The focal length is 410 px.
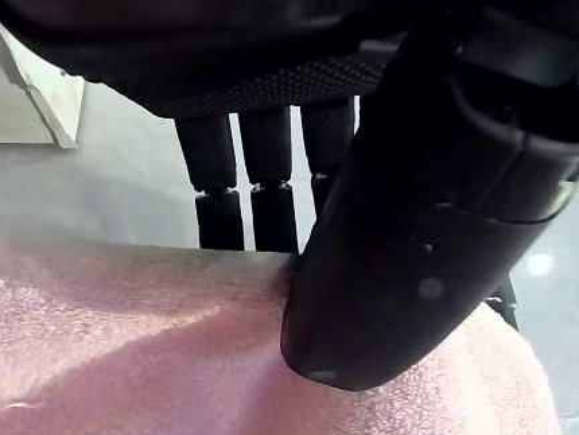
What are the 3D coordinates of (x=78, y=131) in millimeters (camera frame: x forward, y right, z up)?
(257, -128, 52)

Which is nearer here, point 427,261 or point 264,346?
point 427,261

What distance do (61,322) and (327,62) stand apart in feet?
0.275

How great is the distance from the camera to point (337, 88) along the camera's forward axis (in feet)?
0.258

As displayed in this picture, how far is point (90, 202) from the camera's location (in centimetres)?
23.4

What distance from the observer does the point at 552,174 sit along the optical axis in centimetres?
5.0

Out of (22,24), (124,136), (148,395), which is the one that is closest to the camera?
(22,24)

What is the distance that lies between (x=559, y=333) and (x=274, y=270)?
21.8 cm

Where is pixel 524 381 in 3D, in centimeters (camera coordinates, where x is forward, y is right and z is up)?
(10.7, 6.4, -4.5)

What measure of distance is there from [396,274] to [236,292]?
4.7 cm

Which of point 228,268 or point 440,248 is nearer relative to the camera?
point 440,248

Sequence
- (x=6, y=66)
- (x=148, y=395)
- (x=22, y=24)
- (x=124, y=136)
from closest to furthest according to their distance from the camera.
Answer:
(x=22, y=24)
(x=148, y=395)
(x=6, y=66)
(x=124, y=136)

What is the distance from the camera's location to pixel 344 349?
71 mm

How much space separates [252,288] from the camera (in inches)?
3.88

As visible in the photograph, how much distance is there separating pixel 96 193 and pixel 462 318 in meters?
0.222

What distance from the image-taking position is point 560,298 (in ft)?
0.806

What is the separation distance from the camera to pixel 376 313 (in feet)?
0.222

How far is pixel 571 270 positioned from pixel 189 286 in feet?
0.855

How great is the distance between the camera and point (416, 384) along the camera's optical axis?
8.5 centimetres

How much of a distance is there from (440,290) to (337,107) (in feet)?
0.193

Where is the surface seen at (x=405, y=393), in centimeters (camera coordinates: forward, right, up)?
(8.3, 2.5, -3.8)

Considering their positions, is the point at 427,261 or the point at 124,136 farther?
the point at 124,136

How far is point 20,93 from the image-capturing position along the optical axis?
215 millimetres
